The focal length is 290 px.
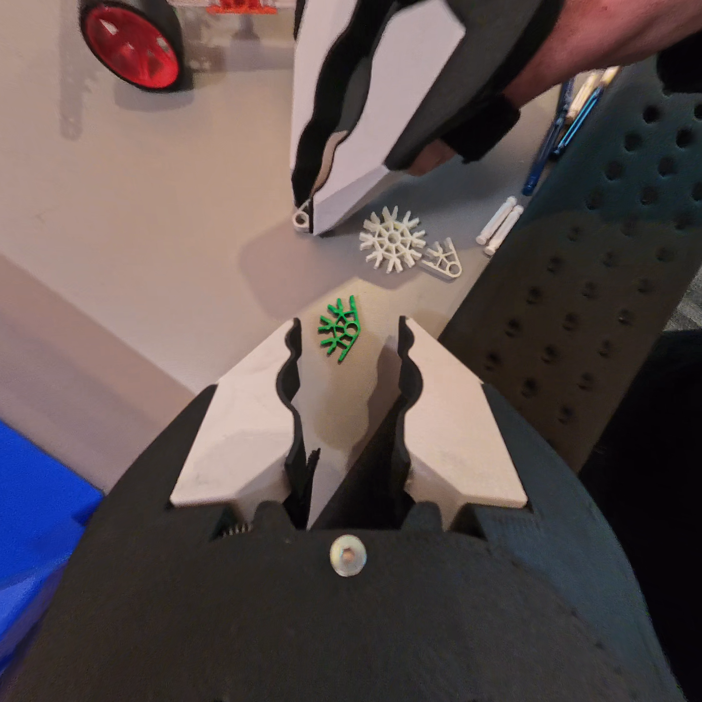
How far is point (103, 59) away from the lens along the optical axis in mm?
152

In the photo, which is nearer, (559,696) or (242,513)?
(559,696)

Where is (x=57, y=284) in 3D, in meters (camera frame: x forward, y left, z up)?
(0.160, 0.160, 0.036)

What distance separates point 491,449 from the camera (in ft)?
0.235

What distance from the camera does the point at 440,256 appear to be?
0.561ft

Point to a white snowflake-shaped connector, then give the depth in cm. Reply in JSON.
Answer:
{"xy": [392, 239], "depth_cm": 17.7}

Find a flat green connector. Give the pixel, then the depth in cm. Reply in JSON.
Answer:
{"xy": [339, 328], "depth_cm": 16.9}

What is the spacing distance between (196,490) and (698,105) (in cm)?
30.9

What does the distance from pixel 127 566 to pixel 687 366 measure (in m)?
0.311

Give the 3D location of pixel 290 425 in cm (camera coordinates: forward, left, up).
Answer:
(7.8, 1.6, -2.0)

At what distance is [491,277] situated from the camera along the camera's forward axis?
0.164 m

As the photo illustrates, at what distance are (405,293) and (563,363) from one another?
9.1cm

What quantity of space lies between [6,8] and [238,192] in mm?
167

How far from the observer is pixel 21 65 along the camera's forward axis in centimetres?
16.7

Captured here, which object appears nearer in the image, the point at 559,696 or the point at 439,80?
the point at 559,696

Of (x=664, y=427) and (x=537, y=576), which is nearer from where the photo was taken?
(x=537, y=576)

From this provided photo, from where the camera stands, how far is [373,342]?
17.0 centimetres

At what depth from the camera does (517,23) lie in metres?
0.073

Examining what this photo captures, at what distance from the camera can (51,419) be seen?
15.5cm
